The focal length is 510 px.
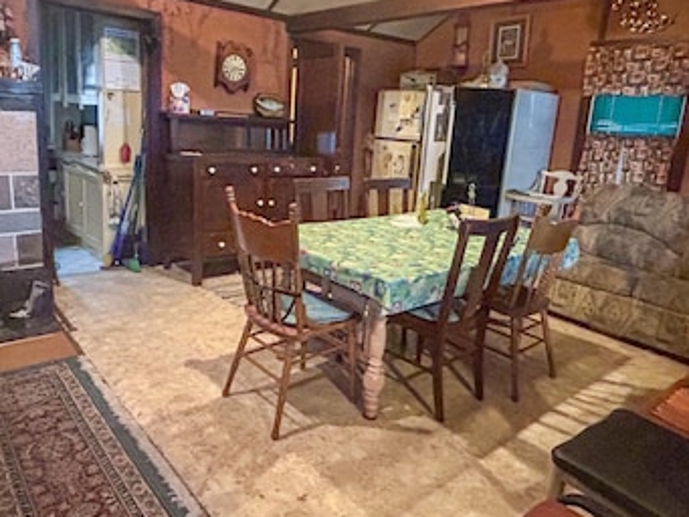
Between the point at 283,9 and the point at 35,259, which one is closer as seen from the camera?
the point at 35,259

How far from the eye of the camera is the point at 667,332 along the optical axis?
3232 mm

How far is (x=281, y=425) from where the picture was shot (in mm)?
2223

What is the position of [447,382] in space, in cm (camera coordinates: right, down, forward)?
(54, 65, 275)

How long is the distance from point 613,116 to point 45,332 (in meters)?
4.65

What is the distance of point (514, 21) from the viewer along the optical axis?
16.2 feet

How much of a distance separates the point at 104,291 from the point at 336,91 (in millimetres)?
2667

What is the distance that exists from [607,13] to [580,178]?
1.43 metres

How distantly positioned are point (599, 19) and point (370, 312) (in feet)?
12.7

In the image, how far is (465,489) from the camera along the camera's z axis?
1.97 metres

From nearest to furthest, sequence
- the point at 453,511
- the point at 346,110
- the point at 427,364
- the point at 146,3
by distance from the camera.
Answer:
the point at 453,511 → the point at 427,364 → the point at 146,3 → the point at 346,110

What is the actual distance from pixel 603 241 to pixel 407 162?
78.2 inches

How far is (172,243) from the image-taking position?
4.37 metres

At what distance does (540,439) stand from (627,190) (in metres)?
2.49

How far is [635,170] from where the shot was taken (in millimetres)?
4353

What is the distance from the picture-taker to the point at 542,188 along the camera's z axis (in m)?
4.82

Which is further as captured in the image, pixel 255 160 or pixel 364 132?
pixel 364 132

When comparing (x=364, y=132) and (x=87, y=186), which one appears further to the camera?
(x=364, y=132)

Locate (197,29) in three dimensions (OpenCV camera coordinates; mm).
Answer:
(-1267, -1979, 4270)

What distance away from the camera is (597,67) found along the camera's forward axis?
444 centimetres

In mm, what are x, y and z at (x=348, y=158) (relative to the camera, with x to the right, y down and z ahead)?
(39, -1031, 5147)

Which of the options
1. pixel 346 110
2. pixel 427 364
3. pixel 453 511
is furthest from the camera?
pixel 346 110

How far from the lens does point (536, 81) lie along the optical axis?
4.86m
